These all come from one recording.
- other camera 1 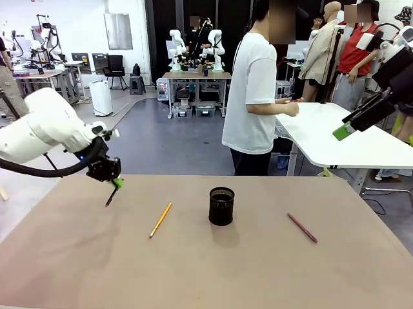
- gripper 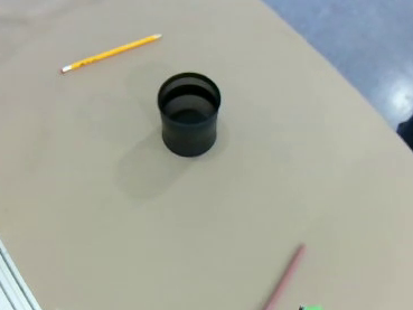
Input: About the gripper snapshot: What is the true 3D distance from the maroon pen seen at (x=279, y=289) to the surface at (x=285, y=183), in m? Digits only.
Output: 0.154
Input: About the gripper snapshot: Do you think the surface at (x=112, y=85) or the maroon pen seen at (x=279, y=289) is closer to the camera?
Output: maroon pen seen at (x=279, y=289)
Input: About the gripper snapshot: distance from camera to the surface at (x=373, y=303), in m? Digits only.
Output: 0.517
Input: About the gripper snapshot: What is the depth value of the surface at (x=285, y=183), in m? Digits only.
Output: 0.587
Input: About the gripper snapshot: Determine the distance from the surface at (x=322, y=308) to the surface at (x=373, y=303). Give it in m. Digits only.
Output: 0.078
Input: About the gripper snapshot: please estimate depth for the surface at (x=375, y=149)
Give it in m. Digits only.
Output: 0.616
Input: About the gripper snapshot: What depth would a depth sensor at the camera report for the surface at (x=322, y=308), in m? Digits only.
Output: 0.515
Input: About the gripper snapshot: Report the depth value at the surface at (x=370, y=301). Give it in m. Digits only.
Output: 0.519
